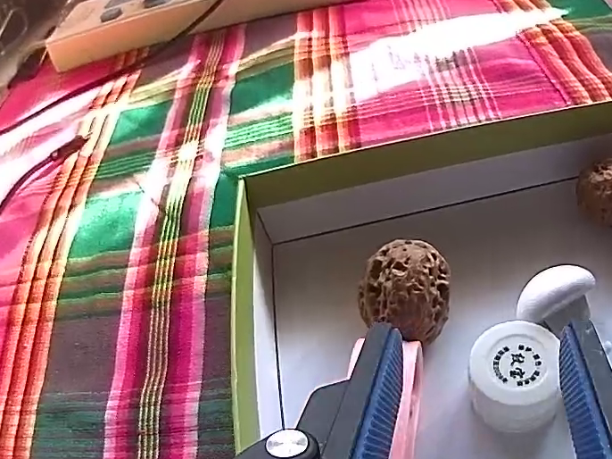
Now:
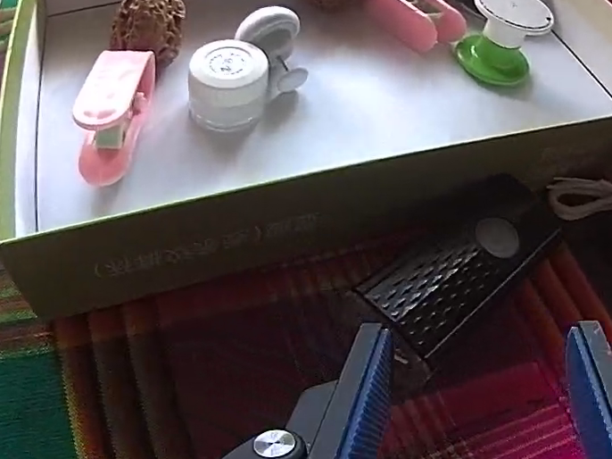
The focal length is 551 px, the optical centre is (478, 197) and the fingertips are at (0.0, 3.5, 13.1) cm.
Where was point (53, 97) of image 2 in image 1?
[297, 372]
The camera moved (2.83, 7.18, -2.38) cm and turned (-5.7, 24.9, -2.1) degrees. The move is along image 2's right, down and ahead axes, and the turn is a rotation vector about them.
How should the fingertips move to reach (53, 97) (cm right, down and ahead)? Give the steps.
In image 1: (297, 372)
Lens distortion: too large to triangulate
Depth by eye ≈ 14.7 cm
Right of the camera ≈ -14.8 cm
Down from the camera ≈ -3.5 cm
Offset = (right, down, depth) - fingertips = (-14.8, -3.5, 14.7) - (0.0, 3.5, 13.1) = (-14.8, -7.0, 1.6) cm
Between the fingers? no
